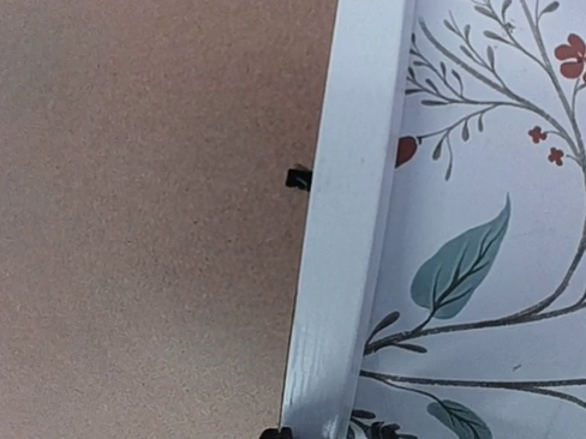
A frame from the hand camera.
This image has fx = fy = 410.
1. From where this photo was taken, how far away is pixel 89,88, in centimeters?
approx. 13.2 centimeters
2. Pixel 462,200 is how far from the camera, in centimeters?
approx. 8.9 centimeters
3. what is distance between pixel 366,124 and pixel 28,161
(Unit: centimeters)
approx. 14.2 centimeters
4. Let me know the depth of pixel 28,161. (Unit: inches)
approx. 5.9 inches
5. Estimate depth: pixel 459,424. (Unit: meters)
approx. 0.091 meters
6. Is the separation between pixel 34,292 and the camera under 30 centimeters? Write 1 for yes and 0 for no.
1
